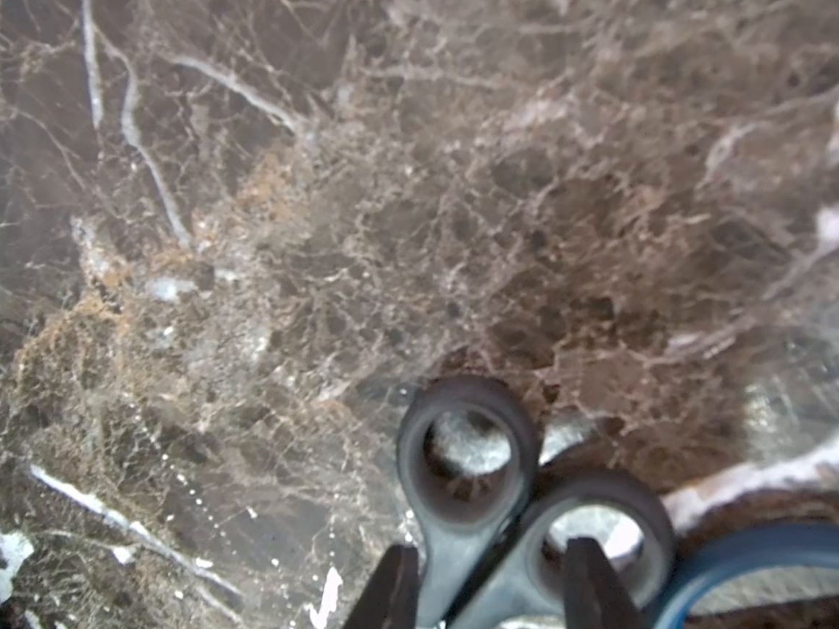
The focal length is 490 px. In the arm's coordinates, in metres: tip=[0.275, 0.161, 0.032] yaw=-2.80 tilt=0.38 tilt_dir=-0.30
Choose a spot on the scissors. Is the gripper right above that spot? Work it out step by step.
Scissors: at (494, 579)
Where the gripper would land: (502, 526)
Error right in the picture ≈ -0.002 m
Error up in the picture ≈ -0.014 m
Picture right, in the arm's axes = (cos(yaw), sin(yaw)) = (cos(-2.80), sin(-2.80)) = (-0.942, -0.335)
Picture up, in the arm's axes = (-sin(yaw), cos(yaw)) = (0.335, -0.942)
Move = error right × picture right + error up × picture up = -0.002 × (-0.942, -0.335) + (-0.014) × (0.335, -0.942) = (-0.003, 0.014) m
Target = tip + move = (0.275, 0.161) + (-0.003, 0.014) = (0.272, 0.175) m
Distance to move = √((-0.003)² + 0.014²) = 0.014 m
Lined up (within 0.02 m)? 0.014 < 0.02, so yes
